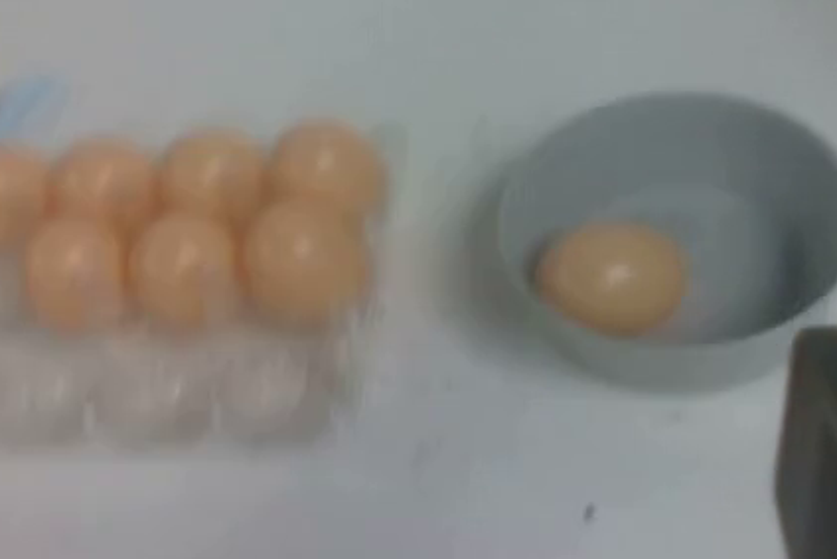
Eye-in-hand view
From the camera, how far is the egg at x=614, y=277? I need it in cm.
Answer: 40.1 cm
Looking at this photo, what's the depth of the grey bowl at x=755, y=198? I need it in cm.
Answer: 44.5 cm
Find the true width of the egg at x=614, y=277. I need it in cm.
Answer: 4.6 cm
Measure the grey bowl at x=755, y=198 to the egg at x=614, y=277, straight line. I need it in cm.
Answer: 7.9 cm
